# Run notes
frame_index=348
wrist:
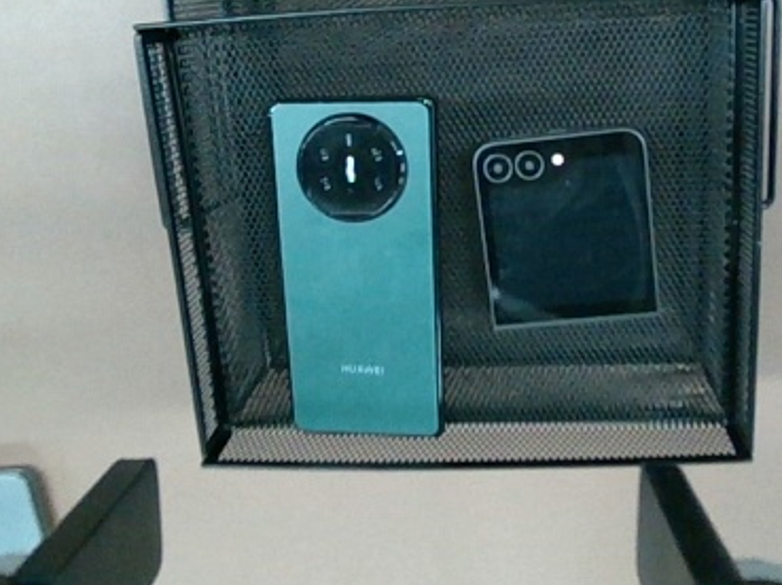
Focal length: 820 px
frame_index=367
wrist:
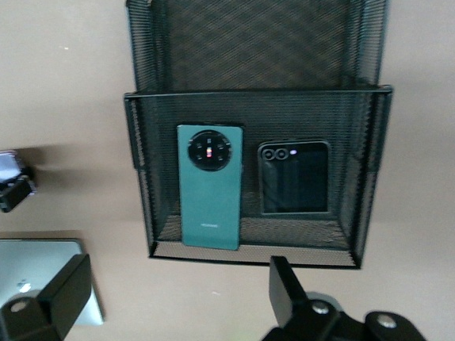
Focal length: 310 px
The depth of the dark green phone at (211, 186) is three hundred forty-two millimetres.
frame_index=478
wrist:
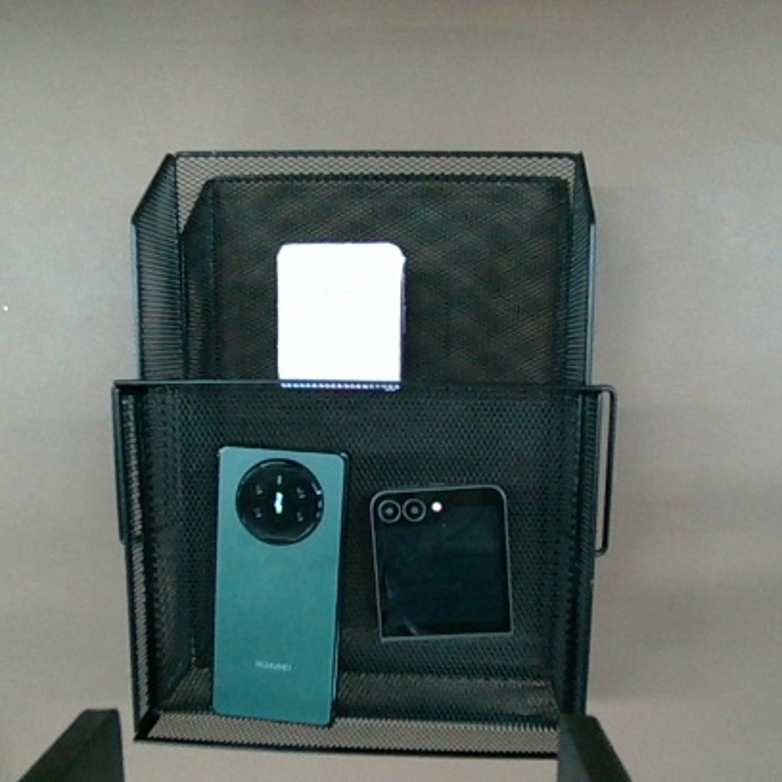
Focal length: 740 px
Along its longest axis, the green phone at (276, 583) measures one hundred fifty-one millimetres.
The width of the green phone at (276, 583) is sixty-eight millimetres.
